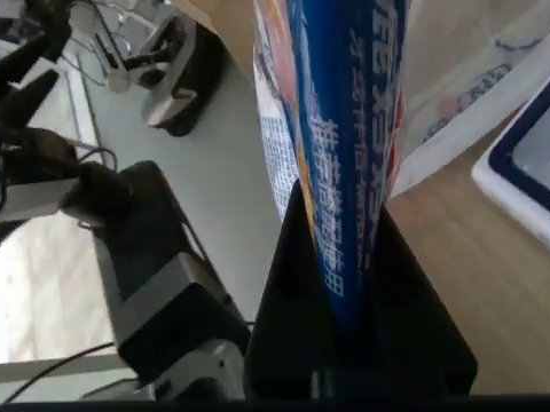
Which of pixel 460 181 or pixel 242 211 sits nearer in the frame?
pixel 460 181

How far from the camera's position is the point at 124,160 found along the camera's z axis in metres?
2.342

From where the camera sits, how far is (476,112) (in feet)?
0.903

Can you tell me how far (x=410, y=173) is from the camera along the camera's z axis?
322mm

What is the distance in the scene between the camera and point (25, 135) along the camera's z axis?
0.430 meters

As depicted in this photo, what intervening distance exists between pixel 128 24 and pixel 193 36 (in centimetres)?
96.0

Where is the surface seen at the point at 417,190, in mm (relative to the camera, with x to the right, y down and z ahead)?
(133, -14, 341)

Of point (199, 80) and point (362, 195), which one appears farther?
point (199, 80)

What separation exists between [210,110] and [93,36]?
566 millimetres

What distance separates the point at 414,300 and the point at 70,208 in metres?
0.511

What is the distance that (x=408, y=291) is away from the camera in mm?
78

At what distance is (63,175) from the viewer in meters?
0.466

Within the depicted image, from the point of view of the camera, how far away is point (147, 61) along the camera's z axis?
6.028 feet

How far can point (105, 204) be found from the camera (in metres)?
0.517

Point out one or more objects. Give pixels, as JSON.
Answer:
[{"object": "packet", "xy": [332, 126]}]

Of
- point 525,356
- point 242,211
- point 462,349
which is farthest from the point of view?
point 242,211

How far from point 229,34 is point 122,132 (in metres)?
2.071

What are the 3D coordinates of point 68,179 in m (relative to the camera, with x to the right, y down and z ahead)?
(-0.252, -0.033, 0.472)
